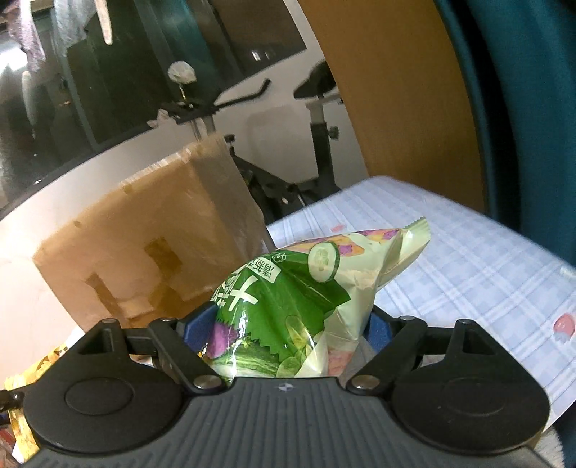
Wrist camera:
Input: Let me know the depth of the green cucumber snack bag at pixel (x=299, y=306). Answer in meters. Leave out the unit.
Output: 0.106
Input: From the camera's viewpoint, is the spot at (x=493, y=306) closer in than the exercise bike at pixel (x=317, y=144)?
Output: yes
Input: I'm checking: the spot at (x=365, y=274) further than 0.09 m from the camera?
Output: yes
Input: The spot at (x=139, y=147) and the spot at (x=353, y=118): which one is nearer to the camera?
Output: spot at (x=353, y=118)
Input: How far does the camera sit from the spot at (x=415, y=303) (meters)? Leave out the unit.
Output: 0.262
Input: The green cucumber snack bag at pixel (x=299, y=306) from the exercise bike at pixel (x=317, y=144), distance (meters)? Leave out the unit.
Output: 1.039
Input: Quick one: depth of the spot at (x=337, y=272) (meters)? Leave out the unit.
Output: 0.112
